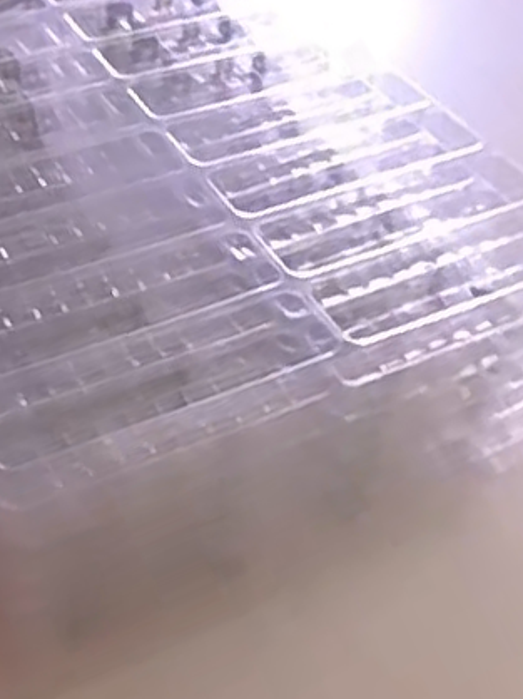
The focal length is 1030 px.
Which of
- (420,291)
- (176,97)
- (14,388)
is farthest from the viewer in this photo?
(176,97)

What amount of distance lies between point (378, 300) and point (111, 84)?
0.225m

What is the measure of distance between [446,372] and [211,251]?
13.5 cm

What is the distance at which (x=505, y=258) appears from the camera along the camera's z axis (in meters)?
0.575

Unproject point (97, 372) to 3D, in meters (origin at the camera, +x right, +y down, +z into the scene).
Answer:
(-0.076, 0.010, 0.474)

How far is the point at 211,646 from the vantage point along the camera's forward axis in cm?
55.7

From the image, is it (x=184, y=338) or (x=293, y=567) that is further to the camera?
(x=293, y=567)

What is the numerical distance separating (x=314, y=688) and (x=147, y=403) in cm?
19.1

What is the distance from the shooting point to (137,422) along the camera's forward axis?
1.588 ft

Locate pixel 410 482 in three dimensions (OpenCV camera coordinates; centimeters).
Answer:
(8.0, 7.1, 57.2)

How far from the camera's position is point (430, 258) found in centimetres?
55.7

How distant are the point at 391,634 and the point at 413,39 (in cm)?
69.2

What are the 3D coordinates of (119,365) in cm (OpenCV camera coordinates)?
(-6.6, 0.7, 47.8)

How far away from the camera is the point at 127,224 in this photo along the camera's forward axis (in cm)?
56.4

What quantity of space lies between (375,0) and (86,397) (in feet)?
2.547

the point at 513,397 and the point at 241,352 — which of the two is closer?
the point at 241,352

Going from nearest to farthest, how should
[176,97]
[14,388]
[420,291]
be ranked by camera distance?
[14,388]
[420,291]
[176,97]

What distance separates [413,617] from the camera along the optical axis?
570 mm

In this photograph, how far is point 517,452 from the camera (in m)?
0.619

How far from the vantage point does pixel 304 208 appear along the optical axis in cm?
58.2

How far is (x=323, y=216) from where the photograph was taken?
0.582 meters

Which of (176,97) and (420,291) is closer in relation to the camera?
(420,291)

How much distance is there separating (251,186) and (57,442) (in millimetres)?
206
